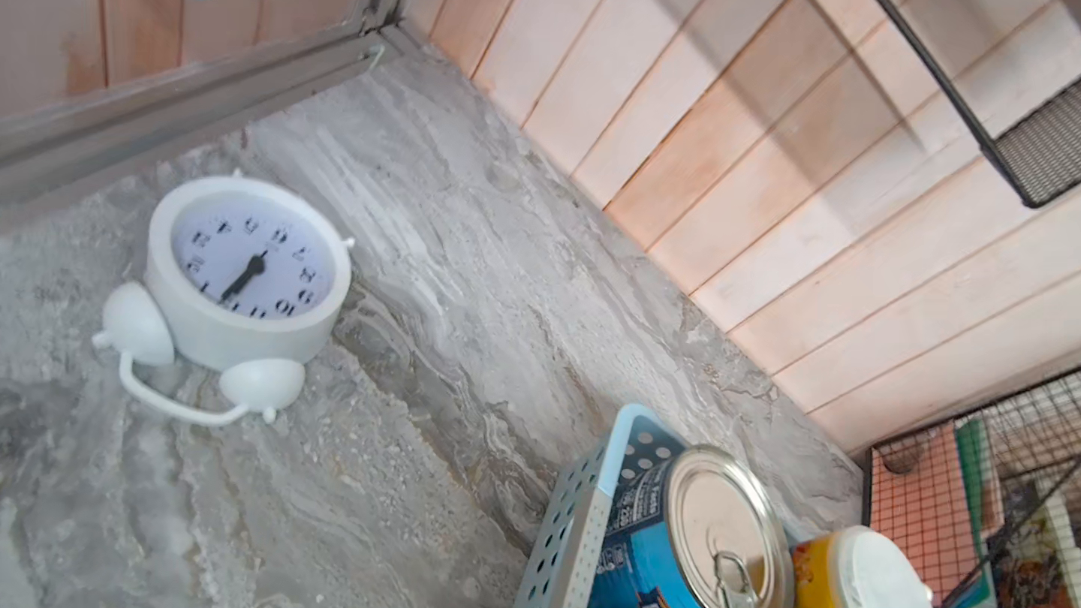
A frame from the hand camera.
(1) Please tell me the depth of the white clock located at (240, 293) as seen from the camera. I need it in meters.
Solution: It's about 0.239 m away.
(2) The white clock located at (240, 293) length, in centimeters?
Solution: close to 11.6 cm
